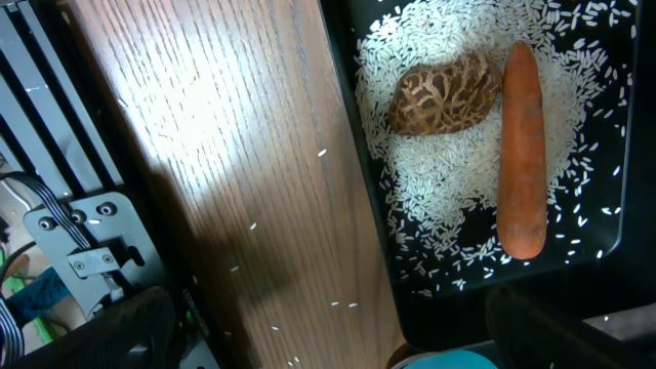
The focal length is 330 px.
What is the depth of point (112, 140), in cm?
20.1
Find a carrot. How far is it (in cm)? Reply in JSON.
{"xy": [523, 177], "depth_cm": 19.4}
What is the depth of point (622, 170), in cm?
22.3
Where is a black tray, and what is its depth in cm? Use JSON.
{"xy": [592, 287], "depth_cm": 23.9}
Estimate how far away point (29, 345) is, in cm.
21.0
